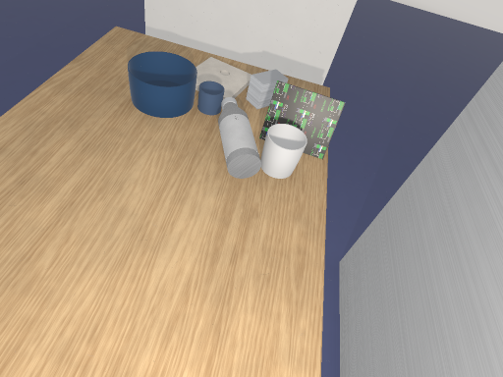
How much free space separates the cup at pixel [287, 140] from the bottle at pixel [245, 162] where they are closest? about 0.4 inches
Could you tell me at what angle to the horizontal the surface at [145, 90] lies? about 89 degrees
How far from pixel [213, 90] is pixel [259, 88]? about 3.7 inches
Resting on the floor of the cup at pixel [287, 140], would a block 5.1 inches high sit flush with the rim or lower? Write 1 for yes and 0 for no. 0
